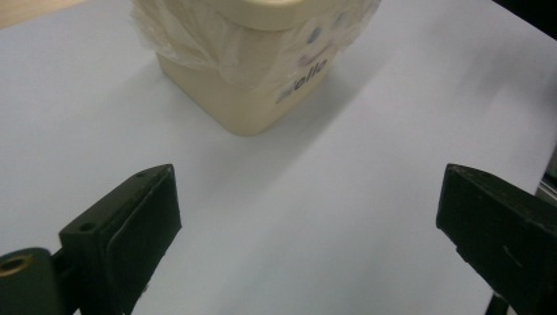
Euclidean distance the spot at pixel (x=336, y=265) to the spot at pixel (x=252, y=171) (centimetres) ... 10.8
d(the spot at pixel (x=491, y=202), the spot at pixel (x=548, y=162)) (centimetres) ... 36.8
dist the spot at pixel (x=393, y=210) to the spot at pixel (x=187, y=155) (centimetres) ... 19.6
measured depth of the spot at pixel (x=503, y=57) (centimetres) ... 40.6
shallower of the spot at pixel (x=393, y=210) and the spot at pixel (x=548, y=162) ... spot at pixel (x=393, y=210)
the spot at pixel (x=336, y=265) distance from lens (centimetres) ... 23.4
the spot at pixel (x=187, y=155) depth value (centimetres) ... 25.4
